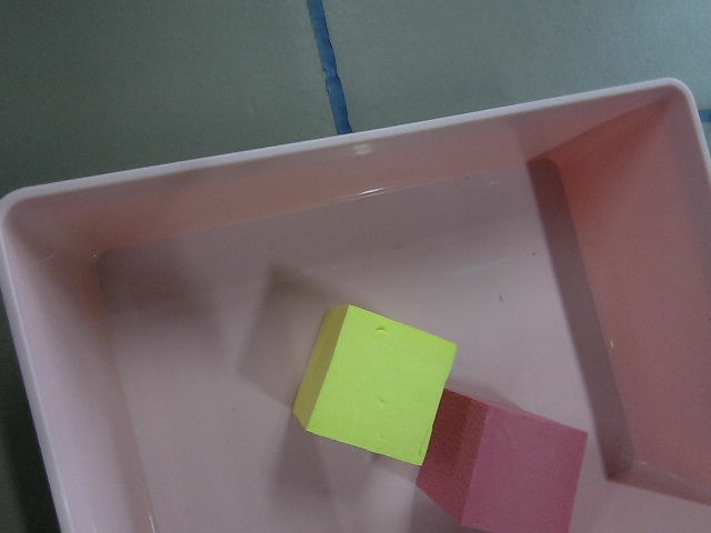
Operator: For pixel (617, 113) and pixel (357, 317), how much farther from the camera is the first?
Robot: 3.8 cm
Operator: So how far away from us is pixel (316, 281) in this picture?
Robot: 31.0 cm
Operator: What depth would a depth sensor at the camera report for pixel (661, 119)?
Robot: 28.3 cm
Operator: Distance, pixel (357, 317) to pixel (678, 20)?
Robot: 37.1 cm
Operator: Estimate the true distance between pixel (661, 119) and pixel (316, 281).
Robot: 21.3 cm
Operator: Let me know the depth of pixel (678, 20).
Robot: 40.7 cm
Operator: Report the depth value at pixel (638, 272).
Robot: 32.1 cm
